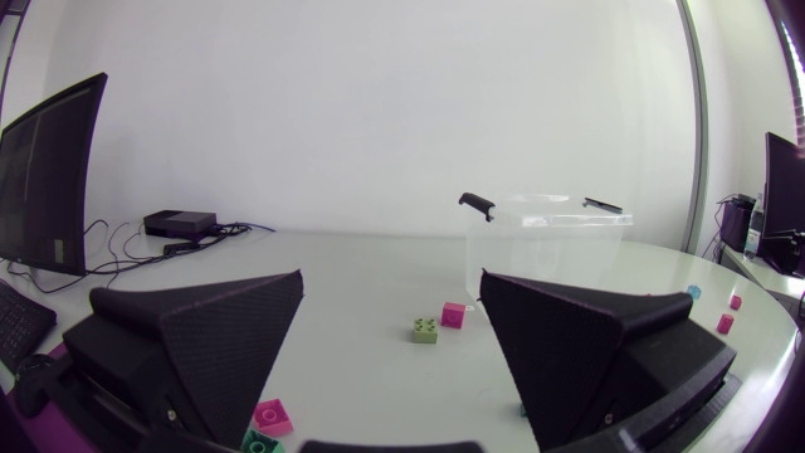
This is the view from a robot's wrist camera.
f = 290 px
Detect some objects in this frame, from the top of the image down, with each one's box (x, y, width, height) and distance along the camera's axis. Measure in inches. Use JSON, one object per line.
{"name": "clear plastic bin", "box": [459, 194, 174, 105], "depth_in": 13.6}
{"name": "pink toy block", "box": [441, 302, 24, 26], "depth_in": 15.1}
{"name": "green toy block", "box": [413, 318, 25, 26], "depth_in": 13.7}
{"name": "pink toy block", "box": [253, 399, 40, 38], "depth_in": 7.5}

